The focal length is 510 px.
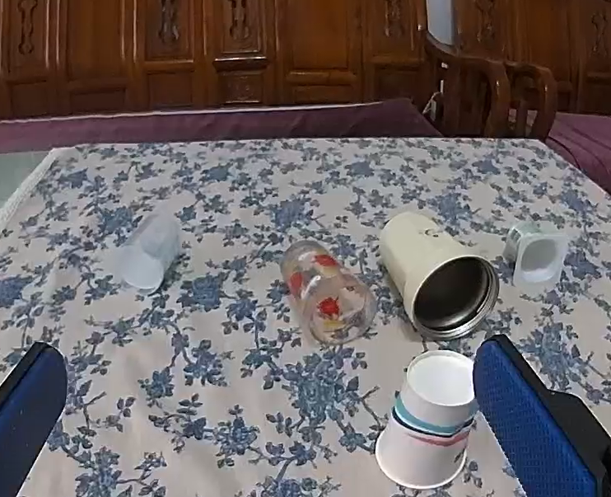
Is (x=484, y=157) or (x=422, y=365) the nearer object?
(x=422, y=365)

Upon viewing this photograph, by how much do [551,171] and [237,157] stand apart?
568mm

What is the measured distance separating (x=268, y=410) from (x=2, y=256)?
1.344ft

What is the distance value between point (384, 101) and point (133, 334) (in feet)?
4.096

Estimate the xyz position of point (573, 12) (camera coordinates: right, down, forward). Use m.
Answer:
(0.973, -0.805, 1.476)

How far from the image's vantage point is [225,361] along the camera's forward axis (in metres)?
0.446

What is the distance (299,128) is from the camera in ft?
4.313

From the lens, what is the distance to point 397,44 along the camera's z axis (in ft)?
4.886

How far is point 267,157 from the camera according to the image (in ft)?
2.784

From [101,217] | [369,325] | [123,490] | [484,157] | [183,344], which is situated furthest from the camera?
[484,157]

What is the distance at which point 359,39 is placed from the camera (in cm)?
147.7

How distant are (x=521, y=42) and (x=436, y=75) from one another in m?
0.410

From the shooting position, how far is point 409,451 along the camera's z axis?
0.324 m

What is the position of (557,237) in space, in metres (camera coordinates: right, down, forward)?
(0.289, -0.007, 0.528)

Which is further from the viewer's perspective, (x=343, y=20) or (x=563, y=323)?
(x=343, y=20)

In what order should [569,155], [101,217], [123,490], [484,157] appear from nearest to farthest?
[123,490] → [101,217] → [484,157] → [569,155]

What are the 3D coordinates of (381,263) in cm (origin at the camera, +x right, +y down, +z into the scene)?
(8.9, 1.8, 59.0)

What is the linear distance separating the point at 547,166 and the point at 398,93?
2.510 feet

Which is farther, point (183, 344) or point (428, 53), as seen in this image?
point (428, 53)

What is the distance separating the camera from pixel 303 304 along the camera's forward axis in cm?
46.0

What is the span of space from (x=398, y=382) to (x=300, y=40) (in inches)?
50.51

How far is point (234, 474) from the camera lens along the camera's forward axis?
34.5 cm

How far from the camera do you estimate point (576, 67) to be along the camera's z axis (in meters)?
1.533
